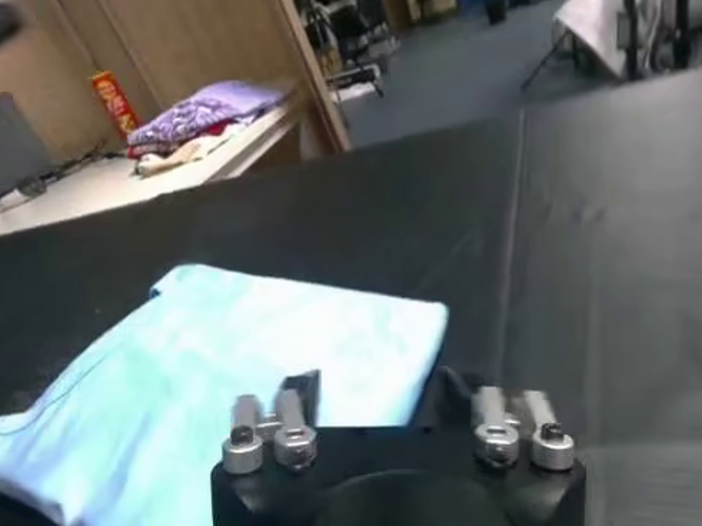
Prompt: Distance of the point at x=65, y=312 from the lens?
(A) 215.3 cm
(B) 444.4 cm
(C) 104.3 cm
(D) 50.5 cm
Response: (D) 50.5 cm

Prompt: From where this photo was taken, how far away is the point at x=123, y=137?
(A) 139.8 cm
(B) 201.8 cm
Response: (A) 139.8 cm

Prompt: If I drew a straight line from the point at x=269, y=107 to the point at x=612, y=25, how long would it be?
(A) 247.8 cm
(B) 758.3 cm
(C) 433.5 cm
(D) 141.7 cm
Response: (A) 247.8 cm

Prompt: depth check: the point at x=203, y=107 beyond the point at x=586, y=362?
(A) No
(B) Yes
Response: (B) Yes

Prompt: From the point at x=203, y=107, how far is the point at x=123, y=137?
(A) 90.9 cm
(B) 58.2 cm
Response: (B) 58.2 cm

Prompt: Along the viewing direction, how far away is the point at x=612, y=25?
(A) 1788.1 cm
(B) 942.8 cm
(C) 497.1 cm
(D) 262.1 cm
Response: (D) 262.1 cm

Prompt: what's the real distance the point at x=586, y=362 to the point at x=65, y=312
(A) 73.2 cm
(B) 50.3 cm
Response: (B) 50.3 cm

